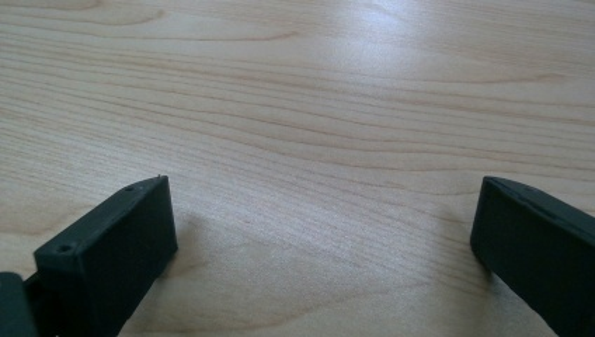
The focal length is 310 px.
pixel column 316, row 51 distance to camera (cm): 13
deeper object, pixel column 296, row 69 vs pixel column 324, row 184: pixel column 296, row 69
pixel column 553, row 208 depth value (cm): 6
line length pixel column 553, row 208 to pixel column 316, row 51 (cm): 10
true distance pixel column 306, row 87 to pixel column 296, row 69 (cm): 1
